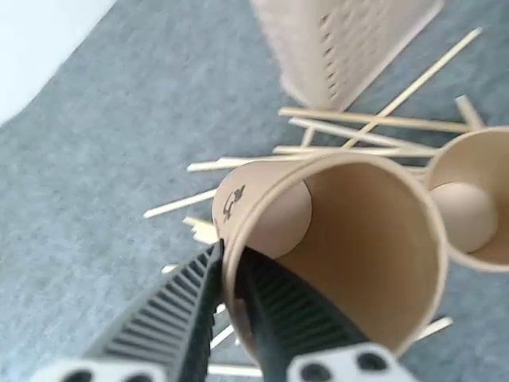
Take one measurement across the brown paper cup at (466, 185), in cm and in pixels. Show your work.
True size: about 7.0 cm
Edge pixels: (466, 134), (466, 265)
Size in the image = 265 - 134 = 131 px
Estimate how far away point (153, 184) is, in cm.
36.3
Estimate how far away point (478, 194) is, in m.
0.264
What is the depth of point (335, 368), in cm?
7.2
